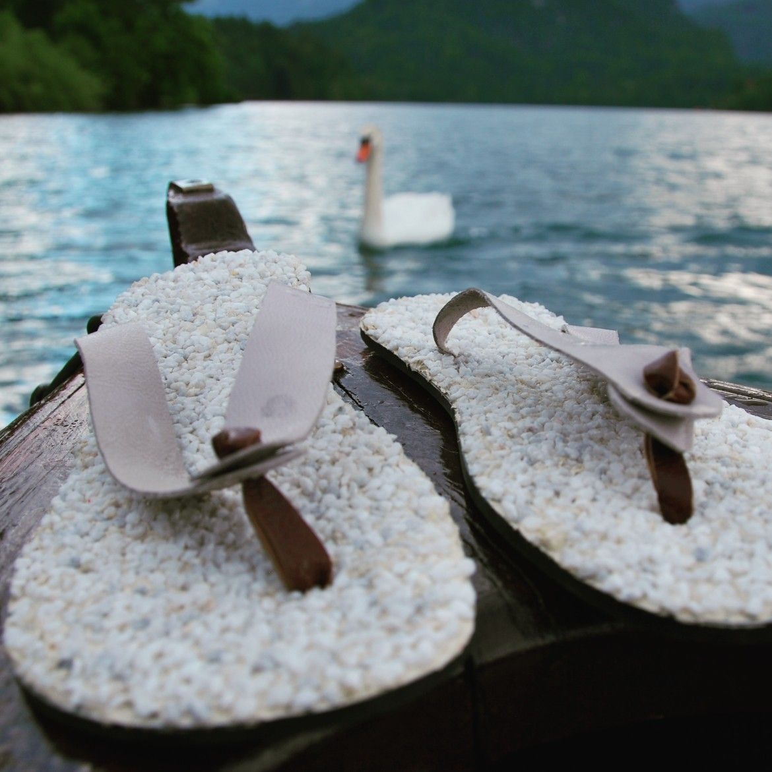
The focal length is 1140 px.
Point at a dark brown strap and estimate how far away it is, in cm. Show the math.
Position in the image: (286, 536)
Opposite edges: (249, 479), (319, 586)
Size in pixels = √((319 − 249)² + (586 − 479)²) = 128 px
Physical size ≈ 3.0 cm
Depth = focal length × physical size ÷ size in pixels = 1140 × 3.0 ÷ 128 = 26.7 cm
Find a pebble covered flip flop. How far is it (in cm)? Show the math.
Position in the image: (208, 564)
Opposite edges: (154, 726), (305, 271)
Size in pixels = √((305 − 154)² + (726 − 271)²) = 479 px
Physical size ≈ 11.3 cm
Depth = focal length × physical size ÷ size in pixels = 1140 × 11.3 ÷ 479 = 26.9 cm
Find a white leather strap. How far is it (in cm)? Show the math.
Position in the image: (605, 366)
Opposite edges: (454, 297), (714, 415)
Size in pixels = √((714 − 454)² + (415 − 297)²) = 286 px
Physical size ≈ 7.5 cm
Depth = focal length × physical size ÷ size in pixels = 1140 × 7.5 ÷ 286 = 29.9 cm
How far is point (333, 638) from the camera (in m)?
0.251
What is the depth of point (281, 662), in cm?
24.6
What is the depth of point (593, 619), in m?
0.276
